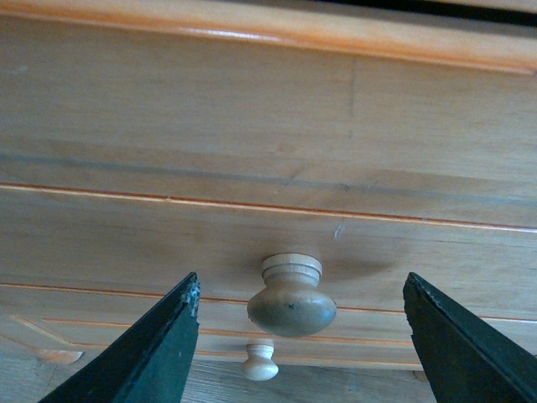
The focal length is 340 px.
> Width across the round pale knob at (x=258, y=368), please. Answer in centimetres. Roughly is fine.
Approximately 2 cm
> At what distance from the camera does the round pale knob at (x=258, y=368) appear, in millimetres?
Approximately 212 mm
